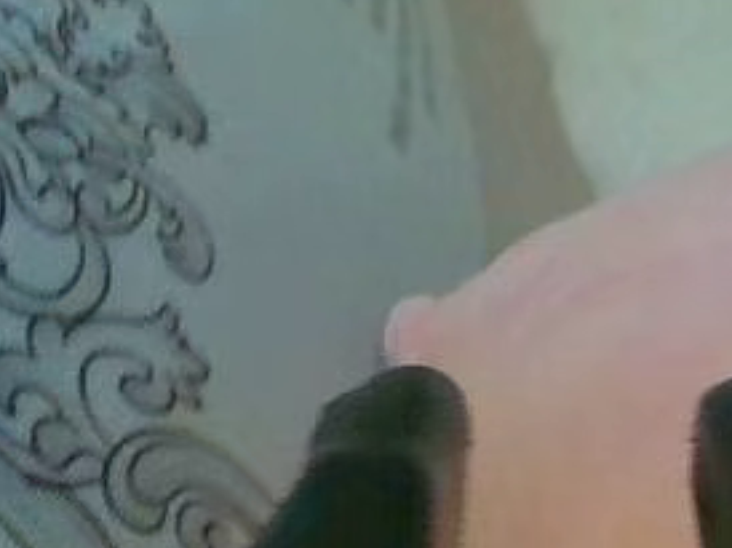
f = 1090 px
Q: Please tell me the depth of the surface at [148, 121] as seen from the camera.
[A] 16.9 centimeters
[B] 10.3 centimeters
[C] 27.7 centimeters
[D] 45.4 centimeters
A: C
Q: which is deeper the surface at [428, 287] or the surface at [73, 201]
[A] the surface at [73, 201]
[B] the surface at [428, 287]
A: B
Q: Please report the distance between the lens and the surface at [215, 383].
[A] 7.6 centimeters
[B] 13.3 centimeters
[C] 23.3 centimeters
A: C
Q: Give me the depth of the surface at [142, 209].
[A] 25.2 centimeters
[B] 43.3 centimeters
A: A
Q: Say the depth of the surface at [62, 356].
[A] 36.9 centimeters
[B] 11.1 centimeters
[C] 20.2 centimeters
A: C
